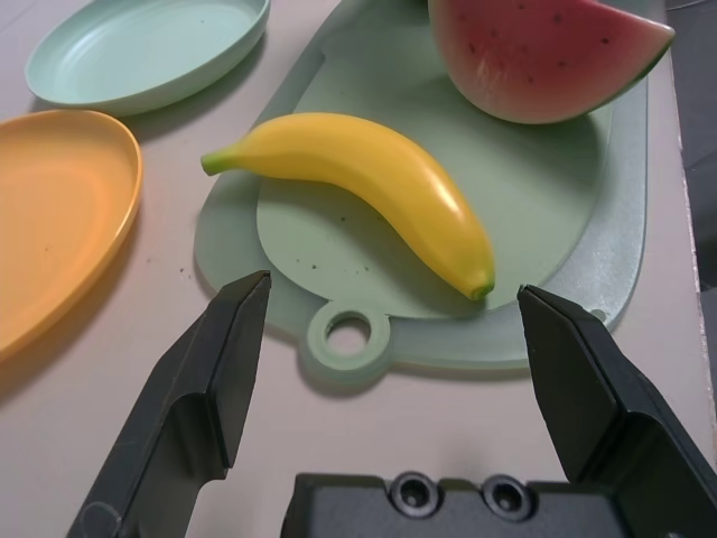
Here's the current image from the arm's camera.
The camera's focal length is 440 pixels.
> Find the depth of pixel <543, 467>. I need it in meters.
0.139 m or so.
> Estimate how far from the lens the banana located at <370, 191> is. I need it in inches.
7.5 in from the camera.
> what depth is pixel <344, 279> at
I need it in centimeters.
Maybe 18.9 cm.
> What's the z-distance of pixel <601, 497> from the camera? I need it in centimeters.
Depth: 6.0 cm.
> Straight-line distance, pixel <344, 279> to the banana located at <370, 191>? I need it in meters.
The distance is about 0.039 m.
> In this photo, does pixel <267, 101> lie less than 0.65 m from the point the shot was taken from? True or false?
true
